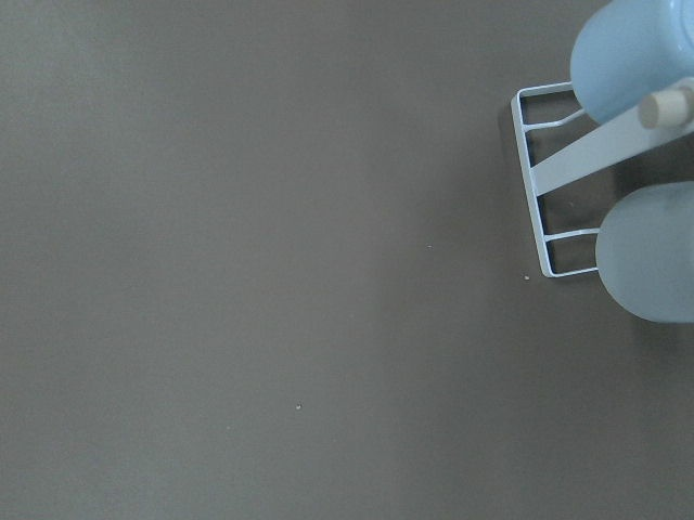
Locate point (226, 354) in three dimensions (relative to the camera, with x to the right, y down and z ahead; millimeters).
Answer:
(-86, 65, 357)

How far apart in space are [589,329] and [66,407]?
37.3 centimetres

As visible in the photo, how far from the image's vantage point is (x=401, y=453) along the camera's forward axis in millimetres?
352

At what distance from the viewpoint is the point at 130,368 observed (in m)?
0.358

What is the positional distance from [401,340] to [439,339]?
0.027 metres

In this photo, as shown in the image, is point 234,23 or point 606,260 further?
point 234,23

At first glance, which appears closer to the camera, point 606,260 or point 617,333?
point 606,260

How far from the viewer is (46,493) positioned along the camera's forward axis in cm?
35.5

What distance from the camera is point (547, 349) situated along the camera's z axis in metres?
0.353

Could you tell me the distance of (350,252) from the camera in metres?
0.358

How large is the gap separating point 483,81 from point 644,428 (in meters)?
0.269

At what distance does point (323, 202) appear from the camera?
0.360 m

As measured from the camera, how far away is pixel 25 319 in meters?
0.360

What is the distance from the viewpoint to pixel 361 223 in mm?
359

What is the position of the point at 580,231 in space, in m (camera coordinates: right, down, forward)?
(0.164, -0.022, 0.354)

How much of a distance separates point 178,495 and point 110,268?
0.168 metres

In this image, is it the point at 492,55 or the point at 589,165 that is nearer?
the point at 589,165

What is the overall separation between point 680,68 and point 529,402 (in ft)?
0.752

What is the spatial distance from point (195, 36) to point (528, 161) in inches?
10.02

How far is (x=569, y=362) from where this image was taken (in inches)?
13.88

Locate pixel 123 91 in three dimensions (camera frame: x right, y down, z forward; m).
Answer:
(-0.163, -0.124, 0.365)
